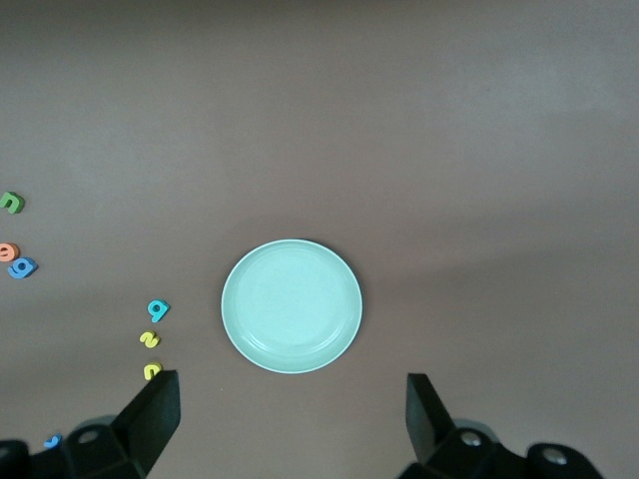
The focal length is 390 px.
<question>Is the point at 261,339 out past 0.72 metres from the camera?</question>
<answer>no</answer>
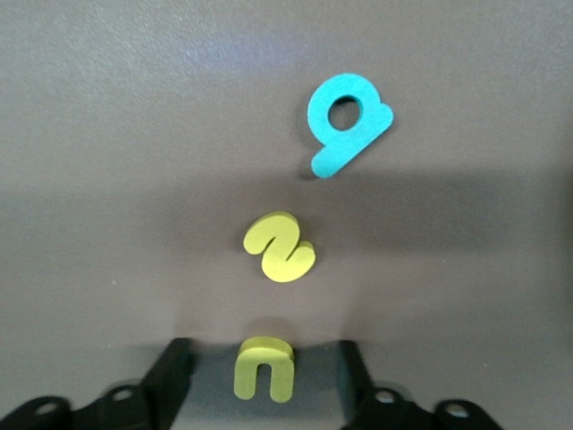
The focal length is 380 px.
<question>Is the point at 422,30 out past 0.07 metres from the camera?</question>
<answer>yes</answer>
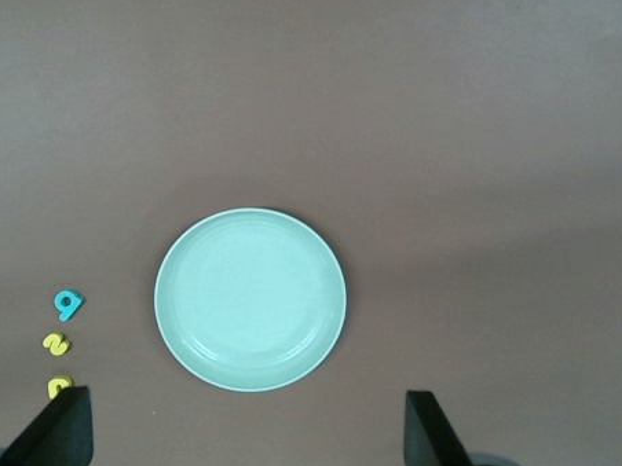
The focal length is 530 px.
<question>Is the point at 501,157 out past 1 metre from the camera?</question>
<answer>no</answer>
